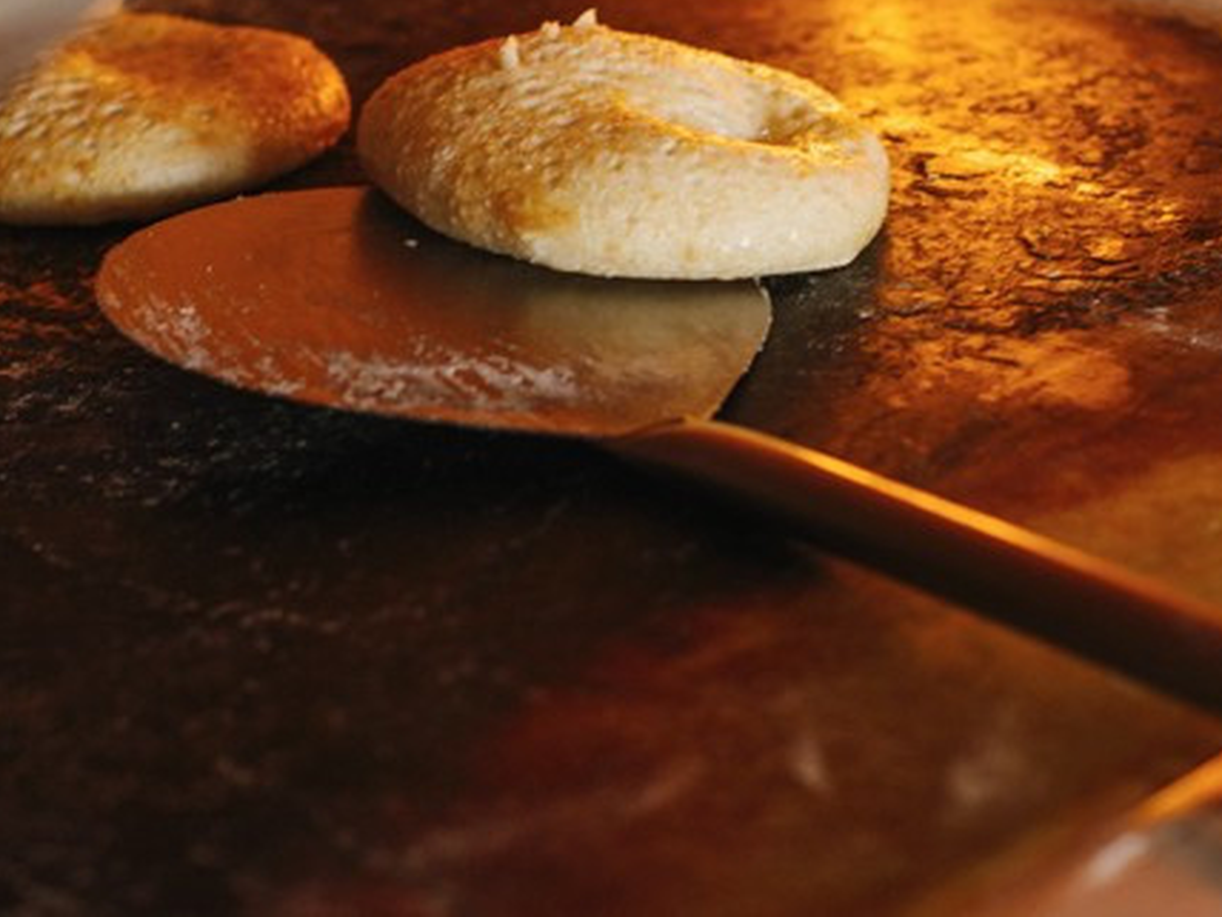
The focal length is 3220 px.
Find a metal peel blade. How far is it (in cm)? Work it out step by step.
Location: (423, 321)
Edge pixels: (104, 275), (743, 367)
Apparent size = √((743 - 104)² + (367 - 275)²) = 646 px
True size ≈ 19.5 cm
Distance from the camera = focal length · true size / apparent size = 3220 · 19.5 / 646 = 97.2 cm
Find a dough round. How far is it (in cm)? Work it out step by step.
Location: (626, 155)
Edge pixels: (364, 127), (883, 189)
Apparent size = √((883 - 364)² + (189 - 127)²) = 523 px
True size ≈ 16.7 cm
Distance from the camera = focal length · true size / apparent size = 3220 · 16.7 / 523 = 102.8 cm
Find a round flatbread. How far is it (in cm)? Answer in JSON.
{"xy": [144, 121], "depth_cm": 110.8}
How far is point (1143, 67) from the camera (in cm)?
120.3
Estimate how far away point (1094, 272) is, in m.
1.030
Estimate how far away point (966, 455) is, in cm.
93.0
